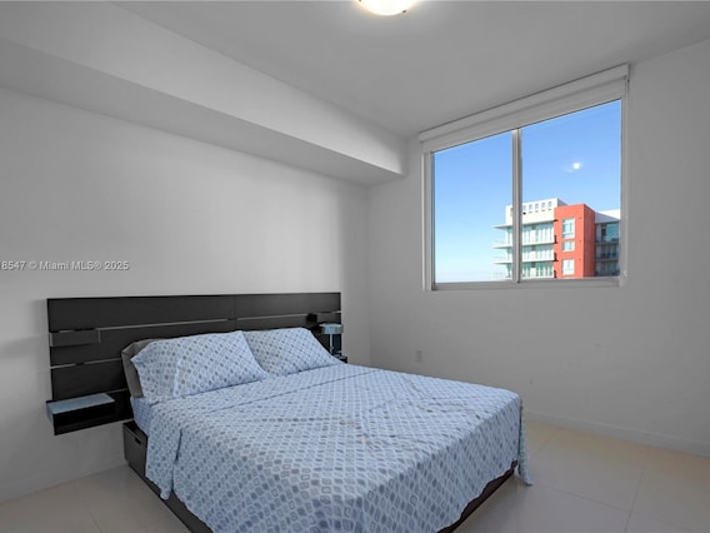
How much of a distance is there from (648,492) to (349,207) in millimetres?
3276

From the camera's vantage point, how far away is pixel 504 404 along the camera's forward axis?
202 centimetres

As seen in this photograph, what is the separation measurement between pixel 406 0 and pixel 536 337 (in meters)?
2.57

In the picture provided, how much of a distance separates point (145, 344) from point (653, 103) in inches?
149

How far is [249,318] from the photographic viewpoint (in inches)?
127

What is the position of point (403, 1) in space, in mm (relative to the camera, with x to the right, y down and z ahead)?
(257, -1400, 2029)

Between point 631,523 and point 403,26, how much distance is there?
2.86 metres

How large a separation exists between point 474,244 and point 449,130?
1097mm

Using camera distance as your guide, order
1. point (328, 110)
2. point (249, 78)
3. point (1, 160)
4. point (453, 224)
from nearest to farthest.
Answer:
point (1, 160), point (249, 78), point (328, 110), point (453, 224)

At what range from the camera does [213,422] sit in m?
1.81

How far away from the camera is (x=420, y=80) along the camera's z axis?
9.35 ft

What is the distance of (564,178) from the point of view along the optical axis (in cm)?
310

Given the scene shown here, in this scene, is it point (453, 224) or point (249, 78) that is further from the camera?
point (453, 224)

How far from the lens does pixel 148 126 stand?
274 cm

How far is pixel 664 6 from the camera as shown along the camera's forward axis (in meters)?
2.08

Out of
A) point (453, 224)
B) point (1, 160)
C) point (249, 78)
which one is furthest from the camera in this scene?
point (453, 224)

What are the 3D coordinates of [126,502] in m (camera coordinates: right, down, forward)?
(-1.22, 1.26, 2.11)

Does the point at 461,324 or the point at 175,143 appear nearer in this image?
the point at 175,143

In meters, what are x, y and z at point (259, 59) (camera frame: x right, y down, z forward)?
(-0.63, -1.38, 2.58)

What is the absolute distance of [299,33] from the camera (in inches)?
91.9

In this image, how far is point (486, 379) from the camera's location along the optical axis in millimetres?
3402

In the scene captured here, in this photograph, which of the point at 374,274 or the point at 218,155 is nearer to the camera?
the point at 218,155

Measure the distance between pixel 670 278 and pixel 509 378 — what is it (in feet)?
4.63
